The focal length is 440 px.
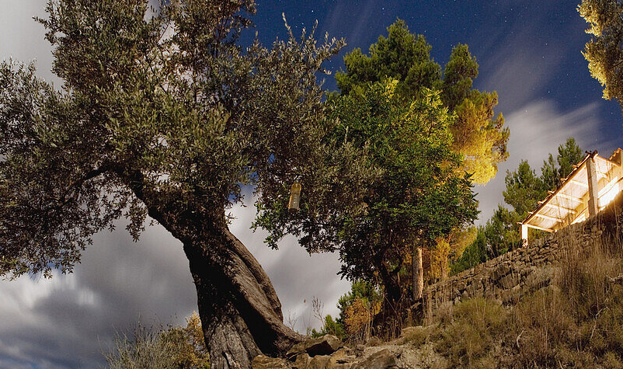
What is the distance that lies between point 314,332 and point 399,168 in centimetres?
610

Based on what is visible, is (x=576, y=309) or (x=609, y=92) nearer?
(x=576, y=309)

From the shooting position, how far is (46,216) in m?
10.6

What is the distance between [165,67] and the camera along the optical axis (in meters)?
10.9

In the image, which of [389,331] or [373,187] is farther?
[373,187]

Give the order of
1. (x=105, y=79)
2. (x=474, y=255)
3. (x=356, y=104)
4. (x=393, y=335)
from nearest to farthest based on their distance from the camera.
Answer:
(x=105, y=79), (x=393, y=335), (x=356, y=104), (x=474, y=255)

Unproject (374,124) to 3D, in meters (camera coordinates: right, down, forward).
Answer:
(2.22, -2.16, 15.79)

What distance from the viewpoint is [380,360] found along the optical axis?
315 inches

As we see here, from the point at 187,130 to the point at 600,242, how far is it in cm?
900

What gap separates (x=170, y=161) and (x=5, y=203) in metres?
3.88

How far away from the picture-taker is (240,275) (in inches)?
408

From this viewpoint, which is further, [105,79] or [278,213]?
[278,213]

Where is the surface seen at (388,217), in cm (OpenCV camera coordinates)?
(260, 110, 1518)

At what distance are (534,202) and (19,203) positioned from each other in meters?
24.6

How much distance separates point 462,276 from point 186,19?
11303 millimetres

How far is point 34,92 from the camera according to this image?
9.92 metres

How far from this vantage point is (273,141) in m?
11.3

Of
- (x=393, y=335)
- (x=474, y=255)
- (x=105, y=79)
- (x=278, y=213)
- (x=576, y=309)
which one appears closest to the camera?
(x=576, y=309)

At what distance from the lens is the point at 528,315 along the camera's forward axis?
8184mm

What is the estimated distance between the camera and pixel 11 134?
10240mm

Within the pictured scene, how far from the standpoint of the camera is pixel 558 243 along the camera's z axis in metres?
11.8

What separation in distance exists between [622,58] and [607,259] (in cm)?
1493

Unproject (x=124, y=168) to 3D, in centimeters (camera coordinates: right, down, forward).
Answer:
(-442, -37, 1014)
